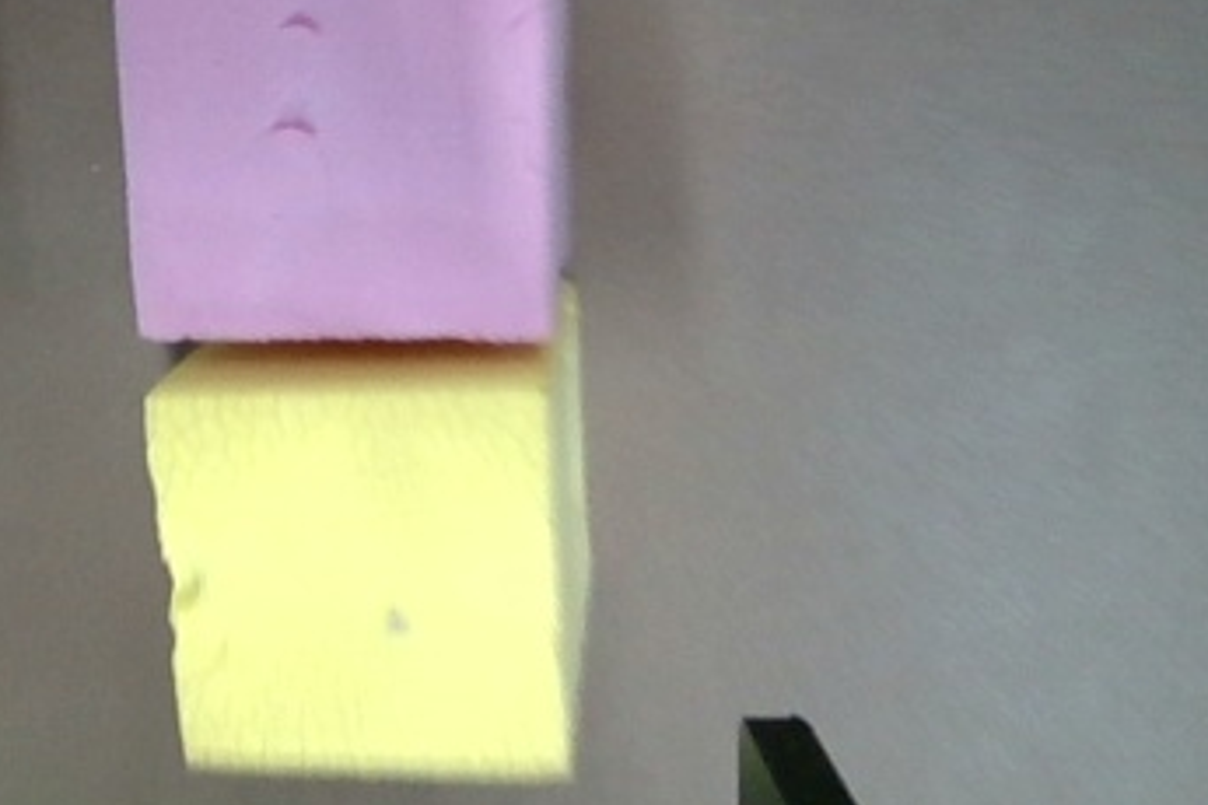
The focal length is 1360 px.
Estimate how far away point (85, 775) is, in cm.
28.1
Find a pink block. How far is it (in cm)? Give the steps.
Position in the image: (341, 61)
Endpoints: (123, 118), (560, 113)
Span in the image = √((560 − 123)² + (118 − 113)²) = 437 px
Physical span ≈ 5.9 cm
Depth = focal length × physical span ÷ span in the image = 1360 × 5.9 ÷ 437 = 18.4 cm
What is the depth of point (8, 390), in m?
0.266
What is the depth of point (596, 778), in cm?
26.3
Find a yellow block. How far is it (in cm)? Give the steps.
Position in the image: (372, 502)
Endpoints: (361, 346), (379, 776)
Span in the image = √((379 − 361)² + (776 − 346)²) = 430 px
Physical span ≈ 6.2 cm
Depth = focal length × physical span ÷ span in the image = 1360 × 6.2 ÷ 430 = 19.6 cm
